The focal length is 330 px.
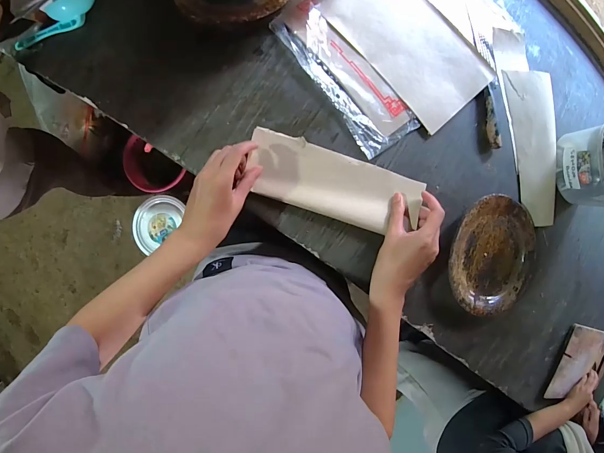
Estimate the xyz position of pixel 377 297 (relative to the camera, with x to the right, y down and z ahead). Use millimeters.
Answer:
(104, 94, 434)

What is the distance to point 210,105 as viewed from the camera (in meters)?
0.46

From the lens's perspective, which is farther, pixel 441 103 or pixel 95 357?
pixel 441 103

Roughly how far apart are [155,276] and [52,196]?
54.72 inches

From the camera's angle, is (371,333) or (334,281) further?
(334,281)

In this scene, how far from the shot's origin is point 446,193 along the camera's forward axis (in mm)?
487

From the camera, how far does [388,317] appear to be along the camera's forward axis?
0.43m

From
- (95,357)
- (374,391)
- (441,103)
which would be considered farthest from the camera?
(441,103)

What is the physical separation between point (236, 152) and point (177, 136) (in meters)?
0.12

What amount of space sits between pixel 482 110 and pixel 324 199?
31.8 centimetres

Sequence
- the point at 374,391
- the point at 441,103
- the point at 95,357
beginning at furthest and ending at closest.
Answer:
1. the point at 441,103
2. the point at 374,391
3. the point at 95,357

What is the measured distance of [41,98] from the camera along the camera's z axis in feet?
2.47

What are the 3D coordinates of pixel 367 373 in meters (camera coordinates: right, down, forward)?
(0.099, 0.204, 0.427)

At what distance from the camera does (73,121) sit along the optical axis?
99.0cm

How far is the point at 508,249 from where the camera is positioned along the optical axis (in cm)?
49.3

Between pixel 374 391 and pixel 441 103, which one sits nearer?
pixel 374 391

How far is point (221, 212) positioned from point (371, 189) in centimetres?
21.7

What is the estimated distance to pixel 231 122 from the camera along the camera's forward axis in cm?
46.3

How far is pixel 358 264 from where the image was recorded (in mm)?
494

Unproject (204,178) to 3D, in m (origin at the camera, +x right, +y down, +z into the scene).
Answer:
(-0.122, -0.062, 0.405)

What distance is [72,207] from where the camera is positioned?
1.33 meters

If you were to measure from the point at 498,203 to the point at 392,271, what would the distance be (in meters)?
0.23

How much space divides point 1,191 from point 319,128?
0.67m
